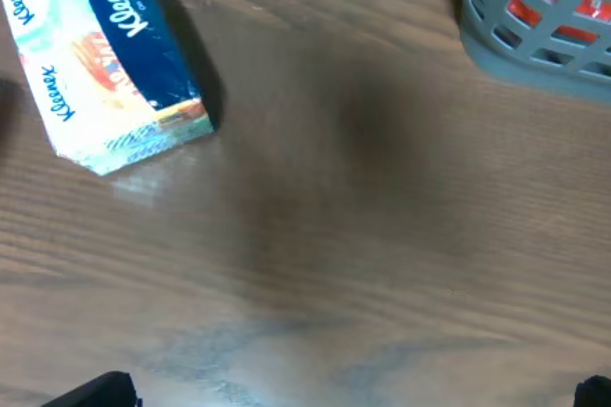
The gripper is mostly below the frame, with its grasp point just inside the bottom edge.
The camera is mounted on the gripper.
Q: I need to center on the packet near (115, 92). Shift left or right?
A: left
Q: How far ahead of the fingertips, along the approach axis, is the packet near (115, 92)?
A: 159 millimeters
